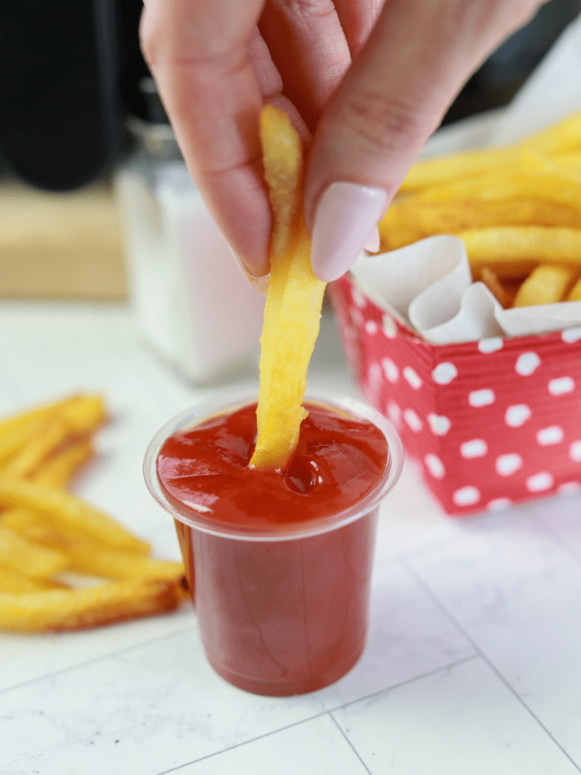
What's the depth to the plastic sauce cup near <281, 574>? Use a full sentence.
Relative to the camera, the plastic sauce cup near <281, 574> sits at a depth of 20.9 centimetres.
